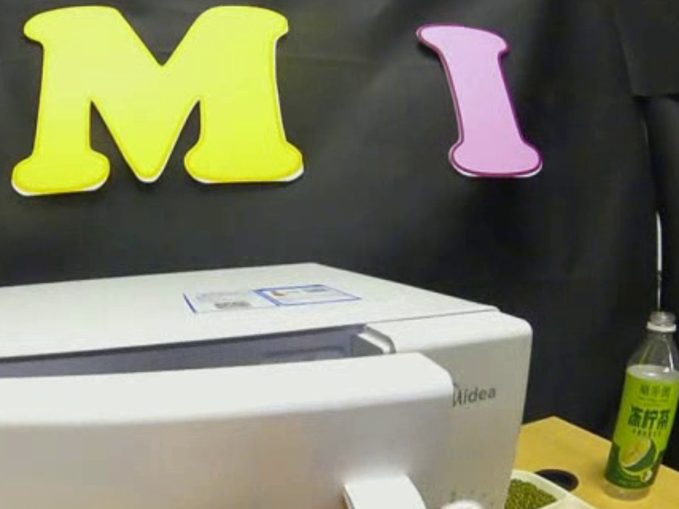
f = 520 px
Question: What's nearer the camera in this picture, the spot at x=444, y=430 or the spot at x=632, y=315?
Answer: The spot at x=444, y=430.

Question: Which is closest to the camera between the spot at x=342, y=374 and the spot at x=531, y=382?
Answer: The spot at x=342, y=374.

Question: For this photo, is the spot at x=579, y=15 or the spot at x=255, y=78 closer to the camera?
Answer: The spot at x=255, y=78.

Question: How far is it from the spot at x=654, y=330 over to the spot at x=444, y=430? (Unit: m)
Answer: 0.387m.

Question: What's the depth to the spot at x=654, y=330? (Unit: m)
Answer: 0.419m.

